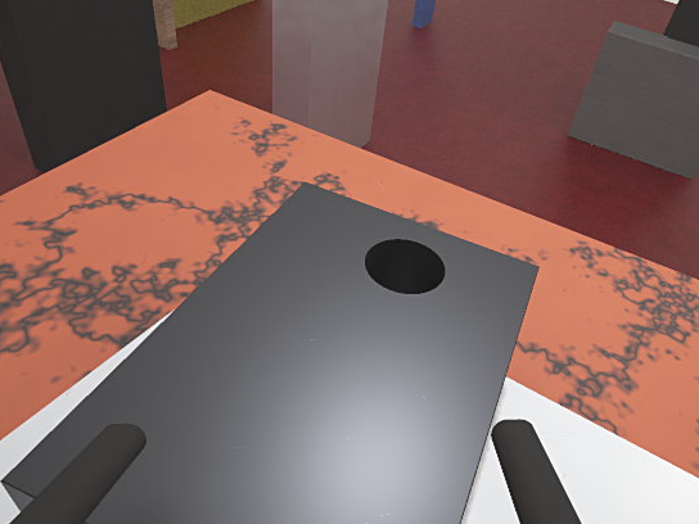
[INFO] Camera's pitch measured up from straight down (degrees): 48°
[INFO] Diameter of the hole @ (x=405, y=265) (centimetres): 4 centimeters
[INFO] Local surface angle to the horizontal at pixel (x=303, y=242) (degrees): 0°
